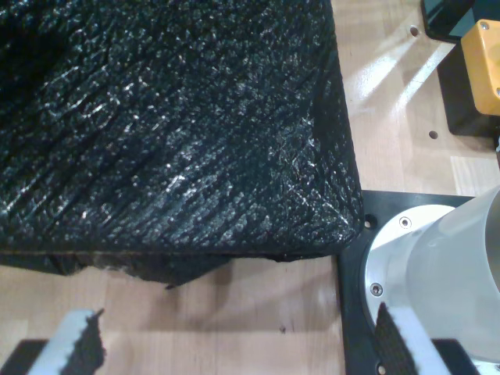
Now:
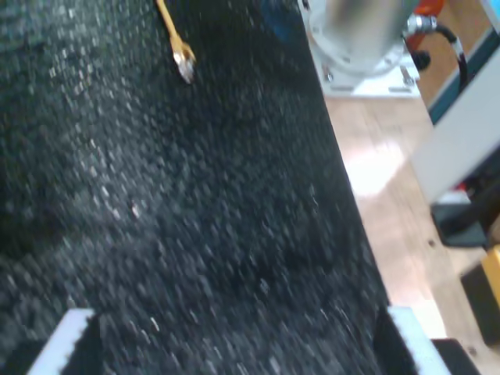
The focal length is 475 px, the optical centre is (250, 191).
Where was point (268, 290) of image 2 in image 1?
out of view
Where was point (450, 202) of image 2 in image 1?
out of view
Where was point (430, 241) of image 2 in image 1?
[412, 29]
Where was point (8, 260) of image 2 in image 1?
out of view
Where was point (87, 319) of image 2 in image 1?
on the gripper
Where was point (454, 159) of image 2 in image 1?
out of view
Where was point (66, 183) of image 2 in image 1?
out of view
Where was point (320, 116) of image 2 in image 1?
out of view
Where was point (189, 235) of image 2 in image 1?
out of view
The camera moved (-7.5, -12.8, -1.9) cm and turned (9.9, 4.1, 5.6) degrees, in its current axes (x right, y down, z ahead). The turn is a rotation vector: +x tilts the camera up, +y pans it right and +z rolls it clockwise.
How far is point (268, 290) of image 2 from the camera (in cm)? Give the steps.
Match in image 1: out of view, so can't triangulate
Depth: about 32.1 cm
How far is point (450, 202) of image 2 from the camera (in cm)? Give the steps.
Match in image 1: out of view, so can't triangulate
Depth: about 48.6 cm
